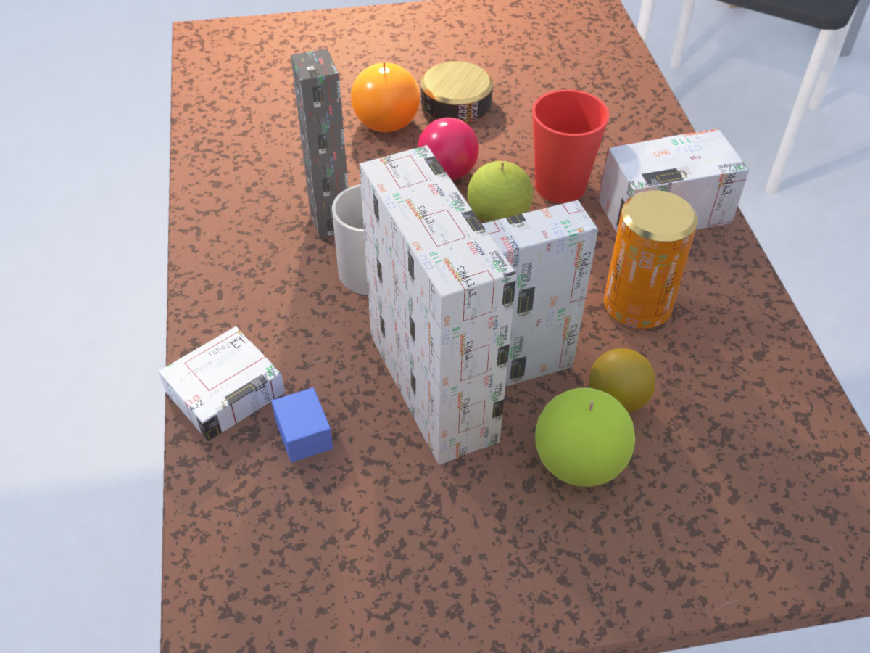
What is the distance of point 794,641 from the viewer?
1.519 metres

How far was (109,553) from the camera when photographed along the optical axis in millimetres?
1613

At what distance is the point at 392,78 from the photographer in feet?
3.441

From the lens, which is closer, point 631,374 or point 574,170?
point 631,374

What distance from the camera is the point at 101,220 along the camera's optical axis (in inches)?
85.23

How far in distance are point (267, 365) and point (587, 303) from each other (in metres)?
0.315

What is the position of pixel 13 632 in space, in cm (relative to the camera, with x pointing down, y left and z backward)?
(49.1, 67.7, -152.1)

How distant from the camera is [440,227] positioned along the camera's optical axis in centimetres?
68.8

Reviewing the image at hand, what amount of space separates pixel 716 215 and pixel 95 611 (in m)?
1.170

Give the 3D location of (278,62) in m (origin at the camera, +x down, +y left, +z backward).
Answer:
(-0.332, 0.197, -1.192)

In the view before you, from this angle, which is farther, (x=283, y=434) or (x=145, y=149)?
(x=145, y=149)

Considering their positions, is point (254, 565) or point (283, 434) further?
point (283, 434)

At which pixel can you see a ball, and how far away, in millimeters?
(452, 146), 993 millimeters

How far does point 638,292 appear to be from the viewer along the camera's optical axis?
2.827 ft

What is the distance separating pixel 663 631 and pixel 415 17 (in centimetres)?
87.3

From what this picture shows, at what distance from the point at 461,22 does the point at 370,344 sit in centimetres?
56.7

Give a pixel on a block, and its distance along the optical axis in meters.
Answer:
(302, 424), 0.788 meters

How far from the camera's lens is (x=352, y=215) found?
36.53 inches

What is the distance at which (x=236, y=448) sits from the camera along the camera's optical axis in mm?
809
